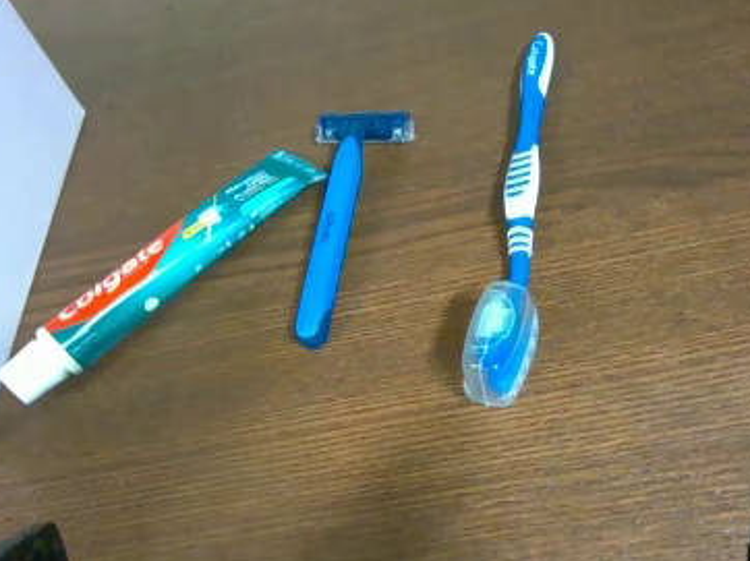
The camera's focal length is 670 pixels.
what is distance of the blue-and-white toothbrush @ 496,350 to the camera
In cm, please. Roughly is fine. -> 21 cm
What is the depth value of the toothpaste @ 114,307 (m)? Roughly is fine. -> 0.25 m
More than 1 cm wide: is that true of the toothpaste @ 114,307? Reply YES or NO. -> YES
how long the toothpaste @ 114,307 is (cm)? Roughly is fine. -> 14 cm
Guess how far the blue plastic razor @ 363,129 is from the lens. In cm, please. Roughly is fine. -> 29 cm
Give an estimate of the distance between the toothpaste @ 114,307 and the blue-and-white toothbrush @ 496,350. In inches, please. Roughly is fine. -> 6 in
